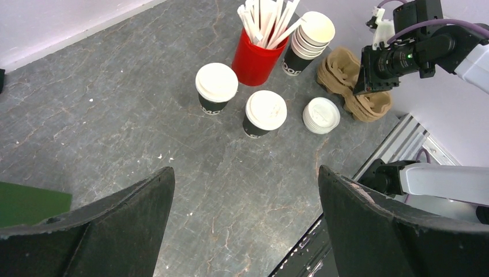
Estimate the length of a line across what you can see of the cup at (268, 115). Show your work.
Actual span ≈ 8.6 cm
Edge pixels: (245, 111), (285, 118)
Span in the image = √((285 - 245)² + (118 - 111)²) = 41 px
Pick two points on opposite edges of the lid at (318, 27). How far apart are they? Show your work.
Actual span ≈ 8.2 cm
Edge pixels: (303, 18), (333, 36)
Span in the image = √((333 - 303)² + (36 - 18)²) = 35 px
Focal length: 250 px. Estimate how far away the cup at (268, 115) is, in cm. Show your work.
Distance from the camera = focal length · actual span / span in the image = 250 · 8.6 / 41 = 52.4 cm
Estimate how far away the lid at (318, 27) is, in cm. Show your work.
Distance from the camera = focal length · actual span / span in the image = 250 · 8.2 / 35 = 58.6 cm
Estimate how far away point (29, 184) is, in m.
0.483
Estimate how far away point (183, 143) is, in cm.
57.9
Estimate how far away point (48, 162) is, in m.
0.502
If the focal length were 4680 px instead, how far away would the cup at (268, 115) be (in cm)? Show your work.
Distance from the camera = focal length · actual span / span in the image = 4680 · 8.6 / 41 = 981.7 cm
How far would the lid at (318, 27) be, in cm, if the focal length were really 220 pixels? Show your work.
Distance from the camera = focal length · actual span / span in the image = 220 · 8.2 / 35 = 51.5 cm
